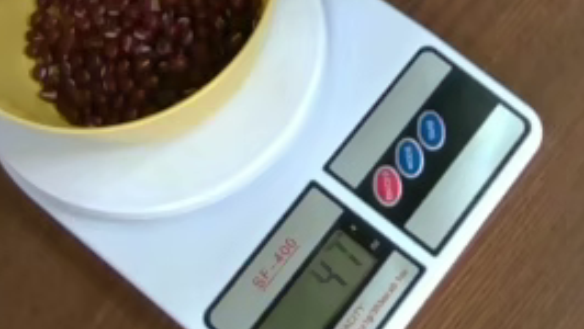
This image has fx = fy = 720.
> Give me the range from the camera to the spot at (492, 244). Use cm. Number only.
28.5
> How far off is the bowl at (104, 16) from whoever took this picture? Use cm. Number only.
27.9
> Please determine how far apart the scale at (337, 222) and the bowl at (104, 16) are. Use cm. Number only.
11.8
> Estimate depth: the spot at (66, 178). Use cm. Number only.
27.7
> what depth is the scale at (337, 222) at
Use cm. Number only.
27.6
